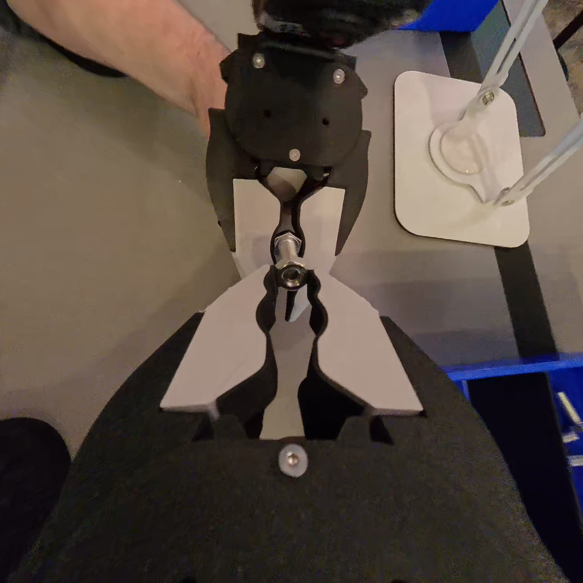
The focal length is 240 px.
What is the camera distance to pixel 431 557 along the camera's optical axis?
0.038m

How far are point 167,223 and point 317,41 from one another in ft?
0.646

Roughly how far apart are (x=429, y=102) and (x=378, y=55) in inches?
3.65

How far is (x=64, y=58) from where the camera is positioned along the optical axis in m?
0.259

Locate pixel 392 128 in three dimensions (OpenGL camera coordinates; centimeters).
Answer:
(12.4, 19.9, -30.0)

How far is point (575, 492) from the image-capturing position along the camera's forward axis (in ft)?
0.533

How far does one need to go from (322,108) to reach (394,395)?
137 mm

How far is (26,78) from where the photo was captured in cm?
25.7

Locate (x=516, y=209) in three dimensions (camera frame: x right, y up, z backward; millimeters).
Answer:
(270, 98, -294)

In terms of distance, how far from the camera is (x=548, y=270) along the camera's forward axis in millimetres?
288

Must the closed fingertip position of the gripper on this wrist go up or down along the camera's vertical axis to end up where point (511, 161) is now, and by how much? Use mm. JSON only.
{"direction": "up", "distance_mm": 152}

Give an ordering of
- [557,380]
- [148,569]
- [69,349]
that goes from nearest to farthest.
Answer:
[148,569] → [69,349] → [557,380]

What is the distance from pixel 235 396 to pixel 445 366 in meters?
0.257

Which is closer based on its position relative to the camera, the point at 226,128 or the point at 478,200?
the point at 226,128

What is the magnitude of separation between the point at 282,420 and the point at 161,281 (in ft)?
0.568

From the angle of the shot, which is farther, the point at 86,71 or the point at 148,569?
the point at 86,71

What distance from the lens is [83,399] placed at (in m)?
0.208

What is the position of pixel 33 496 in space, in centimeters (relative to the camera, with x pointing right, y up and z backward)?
(-18.7, -14.8, -17.7)

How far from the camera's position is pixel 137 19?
0.552ft

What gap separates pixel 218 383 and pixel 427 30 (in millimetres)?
512

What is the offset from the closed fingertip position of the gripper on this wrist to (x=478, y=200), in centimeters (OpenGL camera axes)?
(22.1, 9.7, -14.8)

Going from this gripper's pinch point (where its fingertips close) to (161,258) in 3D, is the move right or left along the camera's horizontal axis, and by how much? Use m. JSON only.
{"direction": "left", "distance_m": 0.128}

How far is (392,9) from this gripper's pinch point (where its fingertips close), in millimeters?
104

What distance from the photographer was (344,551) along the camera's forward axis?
1.52 inches

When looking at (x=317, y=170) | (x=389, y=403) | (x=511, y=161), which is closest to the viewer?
(x=389, y=403)

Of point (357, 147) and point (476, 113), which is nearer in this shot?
point (357, 147)

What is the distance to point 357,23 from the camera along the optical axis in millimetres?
64
